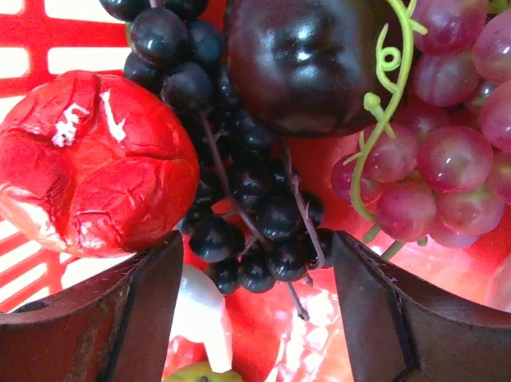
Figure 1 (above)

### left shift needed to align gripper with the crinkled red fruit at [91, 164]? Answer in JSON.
{"estimate": true}

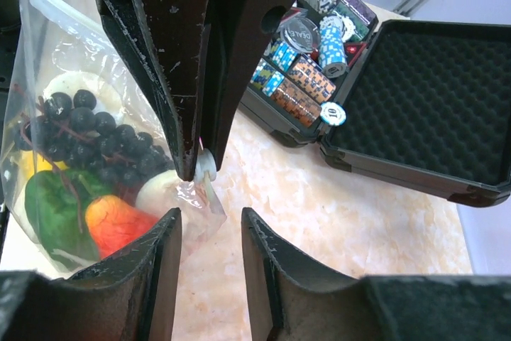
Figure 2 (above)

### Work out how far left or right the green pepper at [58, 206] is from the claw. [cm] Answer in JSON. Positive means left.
{"left_cm": 11.8}

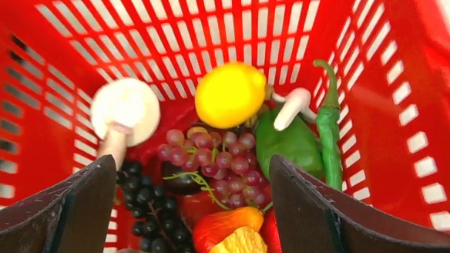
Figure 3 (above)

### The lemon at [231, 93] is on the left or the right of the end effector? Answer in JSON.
{"estimate": "right"}

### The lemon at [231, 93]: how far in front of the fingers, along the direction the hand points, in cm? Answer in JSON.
{"estimate_cm": 16.1}

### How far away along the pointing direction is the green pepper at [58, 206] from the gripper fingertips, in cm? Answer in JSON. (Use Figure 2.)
{"estimate_cm": 4.9}

